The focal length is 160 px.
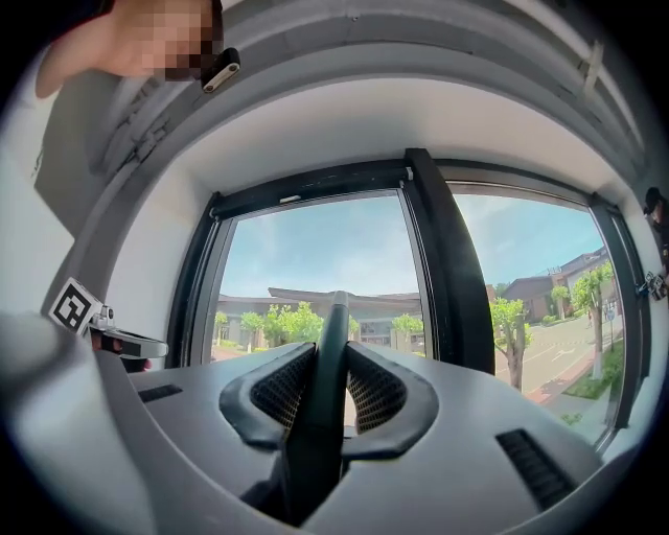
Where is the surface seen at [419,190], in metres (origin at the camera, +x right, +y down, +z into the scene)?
(0.271, -0.230, 0.423)

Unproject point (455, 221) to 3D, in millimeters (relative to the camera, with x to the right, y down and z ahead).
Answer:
(315, -113, 334)

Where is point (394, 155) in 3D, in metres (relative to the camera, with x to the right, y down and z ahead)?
(0.241, -0.422, 0.508)

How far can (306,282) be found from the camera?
504 millimetres

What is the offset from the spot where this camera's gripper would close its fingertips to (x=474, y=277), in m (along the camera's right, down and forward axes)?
(0.320, -0.026, 0.170)

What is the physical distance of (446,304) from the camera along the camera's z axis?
30.2 centimetres

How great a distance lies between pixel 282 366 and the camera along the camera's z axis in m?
0.069

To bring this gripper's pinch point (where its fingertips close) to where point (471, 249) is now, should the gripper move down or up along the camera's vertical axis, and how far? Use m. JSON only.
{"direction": "up", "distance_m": 0.091}

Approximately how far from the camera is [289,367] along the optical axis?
0.240 ft

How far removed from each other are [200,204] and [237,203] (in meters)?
0.234

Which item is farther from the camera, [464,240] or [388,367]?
[464,240]

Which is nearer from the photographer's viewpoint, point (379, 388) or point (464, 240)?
point (379, 388)

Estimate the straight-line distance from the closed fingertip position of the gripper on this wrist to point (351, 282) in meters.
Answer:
0.370

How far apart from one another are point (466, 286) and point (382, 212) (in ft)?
1.195

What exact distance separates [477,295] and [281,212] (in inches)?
28.26

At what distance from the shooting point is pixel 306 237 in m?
0.568

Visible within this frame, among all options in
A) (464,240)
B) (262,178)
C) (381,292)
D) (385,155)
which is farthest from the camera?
(262,178)

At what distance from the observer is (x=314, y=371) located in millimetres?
90

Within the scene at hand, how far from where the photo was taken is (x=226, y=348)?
477mm

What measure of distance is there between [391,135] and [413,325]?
2.004 feet

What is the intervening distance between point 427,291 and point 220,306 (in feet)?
2.365

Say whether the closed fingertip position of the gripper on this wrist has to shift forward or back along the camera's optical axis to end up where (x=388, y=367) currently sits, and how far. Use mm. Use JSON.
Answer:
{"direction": "back", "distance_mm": 41}

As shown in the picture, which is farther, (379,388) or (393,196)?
(393,196)

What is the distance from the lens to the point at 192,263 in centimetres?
51.9

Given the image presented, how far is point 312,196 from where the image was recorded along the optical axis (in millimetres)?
530

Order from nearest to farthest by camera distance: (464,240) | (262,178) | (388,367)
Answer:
(388,367) < (464,240) < (262,178)

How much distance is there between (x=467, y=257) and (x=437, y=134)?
46.2 centimetres
